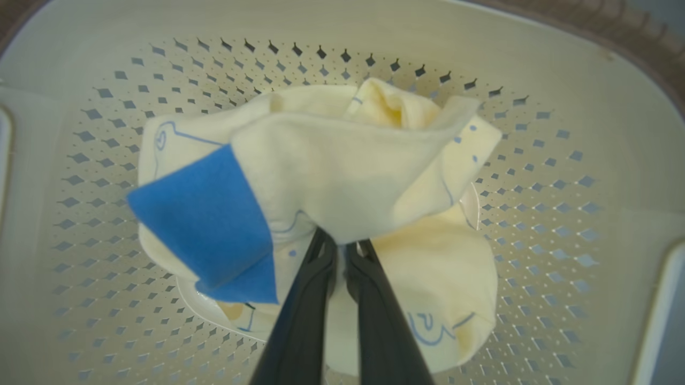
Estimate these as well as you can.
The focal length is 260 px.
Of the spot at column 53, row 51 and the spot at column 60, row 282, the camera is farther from the spot at column 60, row 282.
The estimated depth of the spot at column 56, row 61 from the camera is 11.9 cm.
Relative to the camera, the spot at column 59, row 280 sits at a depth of 14.5 cm.
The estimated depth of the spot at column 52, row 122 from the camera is 12.9 cm.
